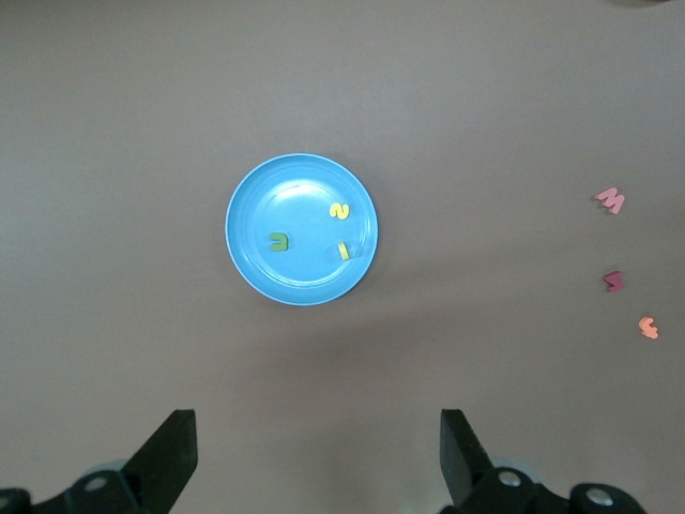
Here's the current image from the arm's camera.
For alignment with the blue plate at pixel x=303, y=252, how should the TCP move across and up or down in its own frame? left: 4.7 cm and up: 4.0 cm
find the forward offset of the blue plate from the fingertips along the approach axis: ~40.0 cm
